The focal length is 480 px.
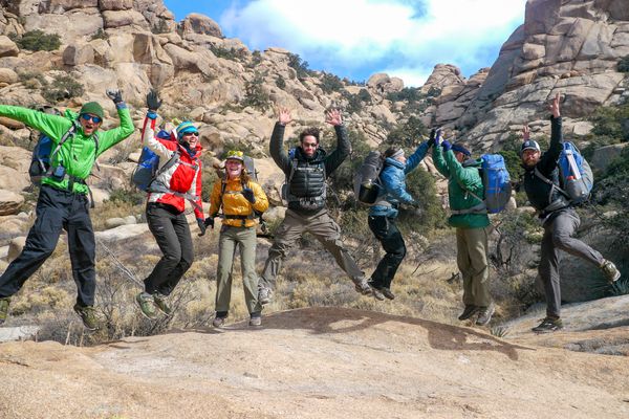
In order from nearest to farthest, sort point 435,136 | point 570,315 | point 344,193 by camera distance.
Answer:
1. point 435,136
2. point 570,315
3. point 344,193

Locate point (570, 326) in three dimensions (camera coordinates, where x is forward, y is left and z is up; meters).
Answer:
(6.74, -3.62, -1.65)

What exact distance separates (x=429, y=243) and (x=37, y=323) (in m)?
11.5

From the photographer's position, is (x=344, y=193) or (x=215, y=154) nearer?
(x=344, y=193)

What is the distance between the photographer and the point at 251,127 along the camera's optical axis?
111 ft

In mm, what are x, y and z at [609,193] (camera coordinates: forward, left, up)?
(10719, -6624, 365)

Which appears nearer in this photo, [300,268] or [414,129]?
[300,268]

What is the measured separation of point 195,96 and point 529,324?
3226cm

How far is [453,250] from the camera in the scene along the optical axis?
14.8 meters

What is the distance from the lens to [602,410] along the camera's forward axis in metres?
3.49

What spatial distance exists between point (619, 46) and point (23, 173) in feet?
157

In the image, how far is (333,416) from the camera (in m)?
2.57

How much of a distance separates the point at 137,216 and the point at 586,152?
24690 mm

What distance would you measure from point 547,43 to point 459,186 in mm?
49922

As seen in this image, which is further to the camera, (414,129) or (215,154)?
(414,129)

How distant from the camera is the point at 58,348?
3.90 metres

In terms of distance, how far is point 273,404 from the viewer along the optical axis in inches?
103

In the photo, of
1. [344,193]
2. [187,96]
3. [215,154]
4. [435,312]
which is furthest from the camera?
[187,96]

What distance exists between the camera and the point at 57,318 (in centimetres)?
689

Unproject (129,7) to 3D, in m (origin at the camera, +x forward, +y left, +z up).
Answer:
(42.09, 16.31, 17.79)

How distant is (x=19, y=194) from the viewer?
19.0m

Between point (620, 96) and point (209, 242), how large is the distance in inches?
1446

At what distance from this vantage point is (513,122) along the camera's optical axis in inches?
1598
